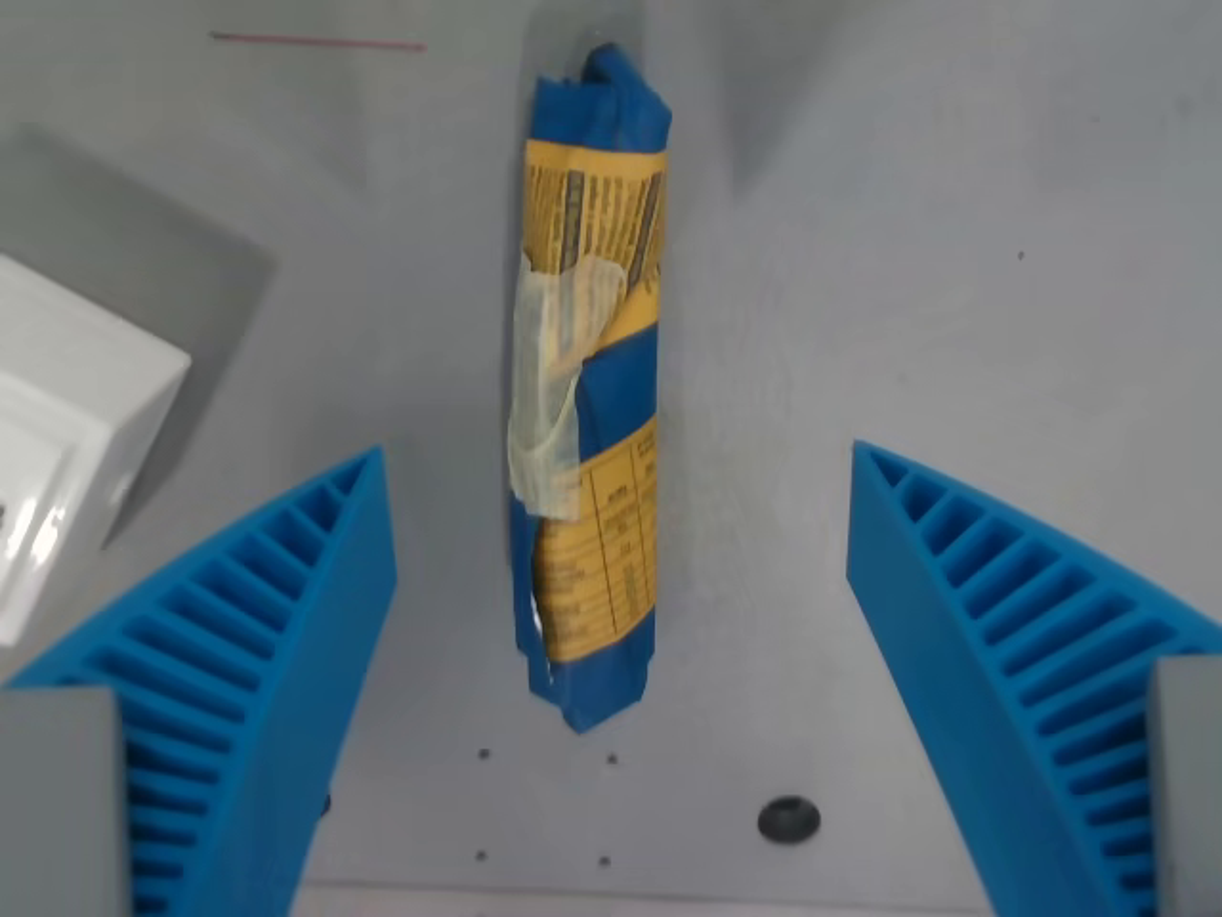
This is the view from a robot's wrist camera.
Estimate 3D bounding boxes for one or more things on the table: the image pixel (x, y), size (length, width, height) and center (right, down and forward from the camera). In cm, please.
blue and yellow wrapper: [585, 587], [15.1, 3.3, 3.8], [-0.6, -1.2, 26.4] cm

